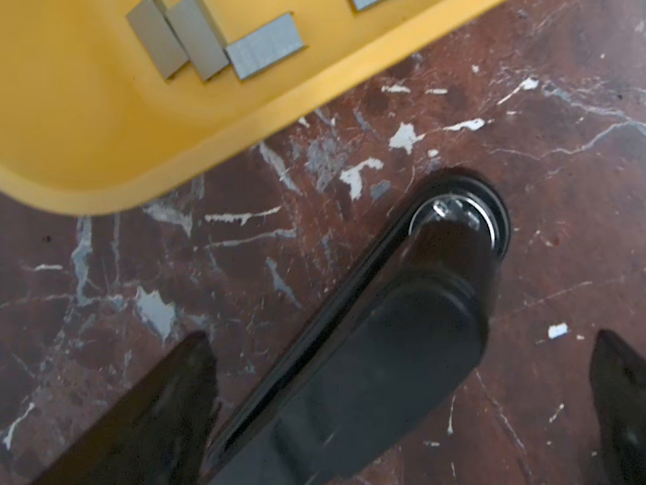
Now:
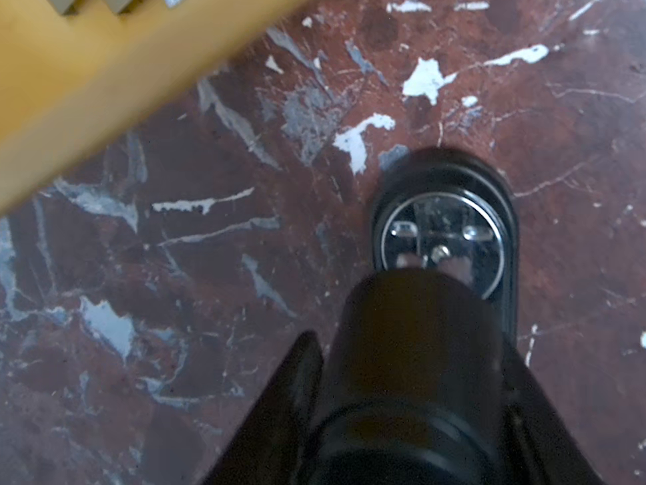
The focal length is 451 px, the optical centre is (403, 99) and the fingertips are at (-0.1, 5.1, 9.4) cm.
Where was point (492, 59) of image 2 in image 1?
[448, 126]
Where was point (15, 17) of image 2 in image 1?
[133, 77]
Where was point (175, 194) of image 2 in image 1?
[223, 208]
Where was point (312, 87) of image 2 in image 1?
[329, 137]
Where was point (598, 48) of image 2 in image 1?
[516, 123]
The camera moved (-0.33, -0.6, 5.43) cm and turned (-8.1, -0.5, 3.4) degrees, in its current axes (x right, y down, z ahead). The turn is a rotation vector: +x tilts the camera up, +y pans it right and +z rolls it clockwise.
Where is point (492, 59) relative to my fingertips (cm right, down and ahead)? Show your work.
In image 1: (448, 126)
Lens distortion: small
Corrected for the turn = (448, 126) rotated by (8.1, 0.5, -3.4) degrees = (452, 59)
Shift in x = 452 - 492 = -40 px
Pixels from centre = 452 - 403 = 49 px
Depth = (focal length × move right - pixels from centre × move ahead) / shift = (451 × (-0.33) - 49 × 5.43) / (-40) = (-148.83 - 266.07) / (-40) = -414.9 / (-40) = 10.4 cm
Right of the camera = (x - centre x) × depth / focal length = (492 - 403) × 10.4 / 451 = 2.1 cm
Down from the camera = (y - centre y) × depth / focal length = (59 - 99) × 10.4 / 451 = -0.9 cm
From the fingertips = (right, down, depth) - fingertips = (2.1, -0.9, 10.4) - (-0.1, 5.1, 9.4) = (2.2, -6.0, 1.0) cm
If I closed now, would that point be between the fingertips? no
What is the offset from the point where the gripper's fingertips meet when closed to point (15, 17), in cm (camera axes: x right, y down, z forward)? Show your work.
In image 1: (133, 77)
Lens distortion: small
Corrected for the turn = (133, 77) rotated by (8.1, 0.5, -3.4) degrees = (132, 29)
Shift in x = 132 - 15 = 117 px
Pixels from centre = 132 - 403 = -271 px
Depth = (focal length × move right - pixels from centre × move ahead) / shift = (451 × (-0.33) - (-271) × 5.43) / 117 = (-148.83 - (-1471.53)) / 117 = 1322.7 / 117 = 11.3 cm
Right of the camera ≈ -9.7 cm
Down from the camera ≈ -1.9 cm
From the fingertips = (right, down, depth) - fingertips = (-9.7, -1.9, 11.3) - (-0.1, 5.1, 9.4) = (-9.6, -7.0, 1.9) cm
If I closed now, would that point be between the fingertips? no
